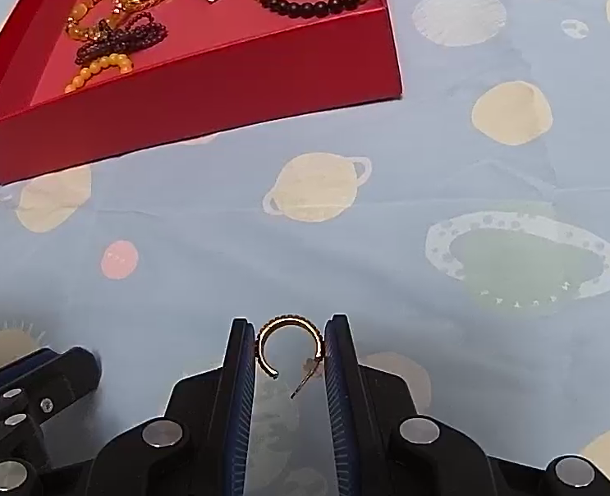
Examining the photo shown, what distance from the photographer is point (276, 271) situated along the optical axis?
19.3cm

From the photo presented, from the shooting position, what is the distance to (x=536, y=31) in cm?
21.1

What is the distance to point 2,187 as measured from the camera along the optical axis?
267 mm

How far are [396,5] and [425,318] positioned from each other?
16.8cm

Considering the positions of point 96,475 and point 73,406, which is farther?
point 73,406

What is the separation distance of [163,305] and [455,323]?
113mm

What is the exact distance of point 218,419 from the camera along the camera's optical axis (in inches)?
3.40

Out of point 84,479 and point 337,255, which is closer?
point 84,479

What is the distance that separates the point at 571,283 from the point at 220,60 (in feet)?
0.51

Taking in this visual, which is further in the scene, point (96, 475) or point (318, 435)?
point (318, 435)

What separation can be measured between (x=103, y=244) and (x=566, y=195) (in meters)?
0.20

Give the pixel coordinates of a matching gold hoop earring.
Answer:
(288, 344)

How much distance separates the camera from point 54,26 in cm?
32.2

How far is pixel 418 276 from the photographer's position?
17.7cm

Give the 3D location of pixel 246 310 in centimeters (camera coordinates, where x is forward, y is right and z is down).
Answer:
(18.9, -2.2, 2.3)

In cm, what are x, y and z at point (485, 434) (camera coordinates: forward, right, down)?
(14.6, 5.7, 5.9)

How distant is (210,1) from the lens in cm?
28.9

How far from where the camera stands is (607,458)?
0.13 meters
